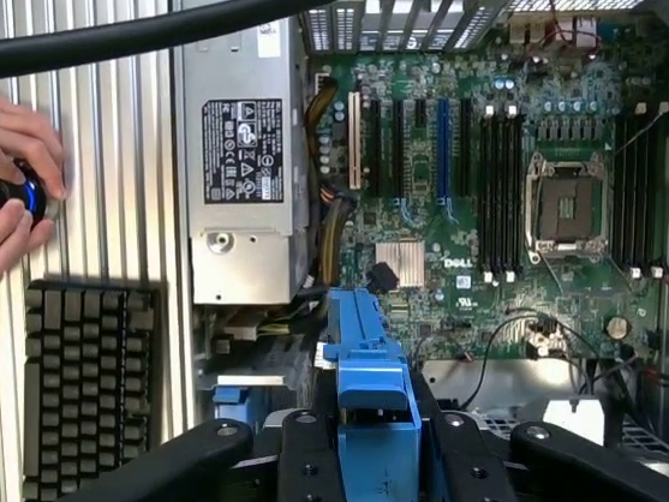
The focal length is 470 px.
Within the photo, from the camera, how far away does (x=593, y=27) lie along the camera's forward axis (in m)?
0.40

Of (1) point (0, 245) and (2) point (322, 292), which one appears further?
(1) point (0, 245)

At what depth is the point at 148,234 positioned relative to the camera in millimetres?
472

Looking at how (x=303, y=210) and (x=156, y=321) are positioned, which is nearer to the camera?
(x=303, y=210)

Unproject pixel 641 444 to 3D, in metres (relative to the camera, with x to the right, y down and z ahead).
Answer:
(0.266, 0.168, 0.404)

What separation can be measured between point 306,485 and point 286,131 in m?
0.24

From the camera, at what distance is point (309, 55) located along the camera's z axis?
0.43 meters

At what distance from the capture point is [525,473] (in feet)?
0.33

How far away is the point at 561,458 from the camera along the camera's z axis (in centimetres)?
9.4

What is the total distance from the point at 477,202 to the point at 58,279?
424mm

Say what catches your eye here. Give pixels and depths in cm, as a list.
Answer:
- keyboard (87, 381): 45.2 cm
- small controller (24, 195): 43.8 cm

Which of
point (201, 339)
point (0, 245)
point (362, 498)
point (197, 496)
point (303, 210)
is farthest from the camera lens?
point (0, 245)

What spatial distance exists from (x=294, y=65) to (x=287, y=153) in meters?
0.07

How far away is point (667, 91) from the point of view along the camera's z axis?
433 mm

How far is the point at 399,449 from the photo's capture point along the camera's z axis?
0.11m

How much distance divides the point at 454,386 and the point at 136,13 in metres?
0.48

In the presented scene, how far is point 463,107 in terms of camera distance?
42.9 centimetres

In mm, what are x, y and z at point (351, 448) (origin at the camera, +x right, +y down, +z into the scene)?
(4, 47, 112)
